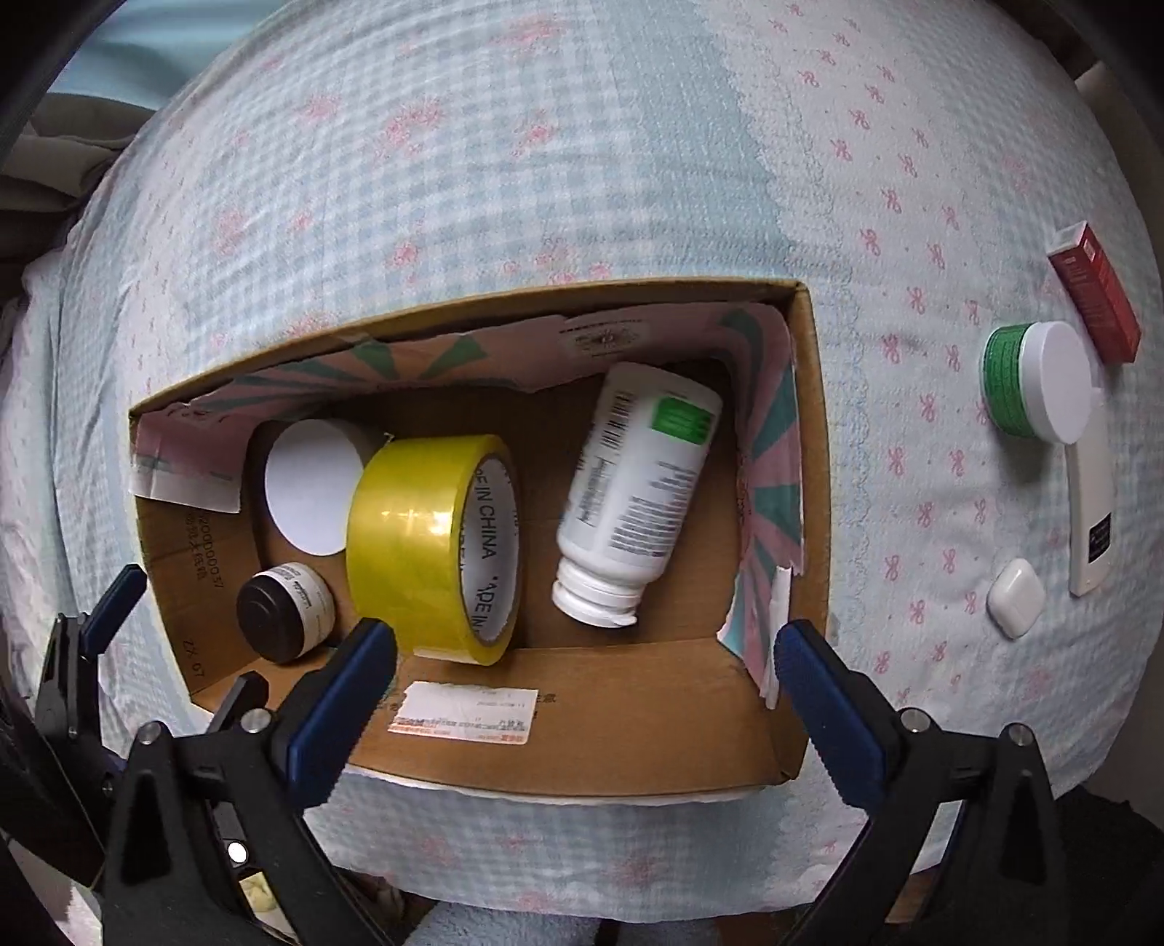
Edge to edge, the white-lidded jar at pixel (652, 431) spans 4.7 centimetres.
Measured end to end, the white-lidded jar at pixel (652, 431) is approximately 10.9 centimetres.
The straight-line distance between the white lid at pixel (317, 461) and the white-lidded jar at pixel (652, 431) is 16.0 centimetres.
